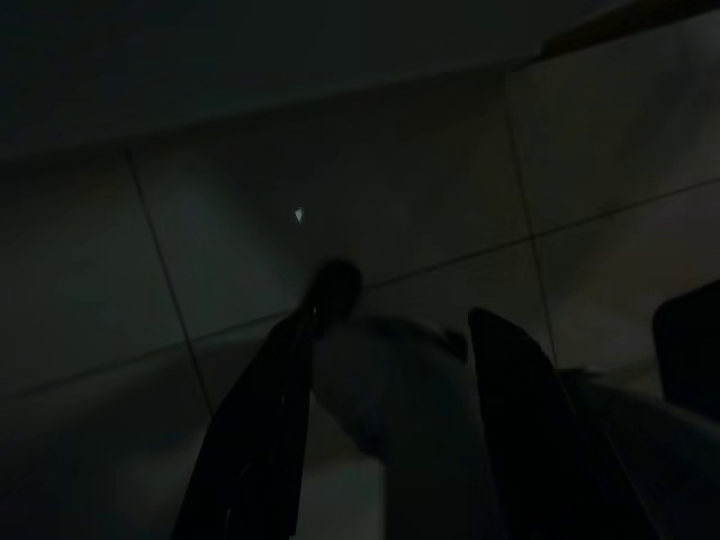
Input: Which sits closer to the camera, pixel x=305, y=342 or pixel x=137, y=275, in this frame?
Output: pixel x=305, y=342
Input: Report the depth value at pixel x=191, y=282.
Output: ~53.2 cm
Input: What's the depth of pixel x=511, y=285 in this frame?
Output: ~64.5 cm
Input: Give me the direct distance from pixel x=137, y=275 to pixel x=505, y=241.
Output: ~48.0 cm
Input: I need the actual distance from pixel x=230, y=335 to pixel x=305, y=342, not the on-screen one.
Output: ~47.8 cm
Input: depth from camera for pixel x=505, y=241
Output: ~63.6 cm
Input: Depth reading at pixel x=230, y=335?
Output: ~54.9 cm
Input: How far back from the lens is pixel x=145, y=194?
Output: ~51.1 cm
